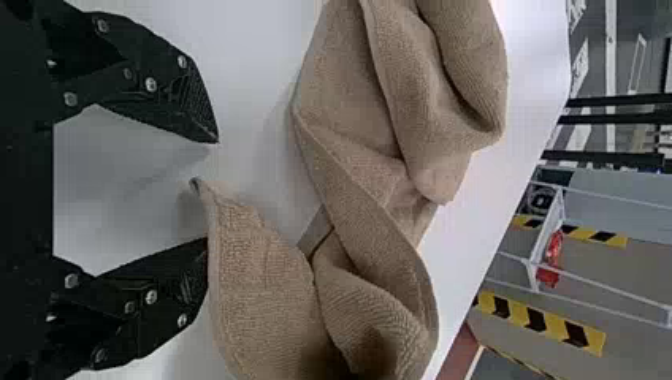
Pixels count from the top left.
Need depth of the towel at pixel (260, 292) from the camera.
21.3 cm

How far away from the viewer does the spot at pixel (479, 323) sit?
233.8 cm

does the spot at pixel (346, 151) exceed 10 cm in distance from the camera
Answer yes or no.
Yes

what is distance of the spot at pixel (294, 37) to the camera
23.8 cm

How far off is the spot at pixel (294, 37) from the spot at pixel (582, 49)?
445.8 cm

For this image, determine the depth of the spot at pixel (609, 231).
204.4 cm

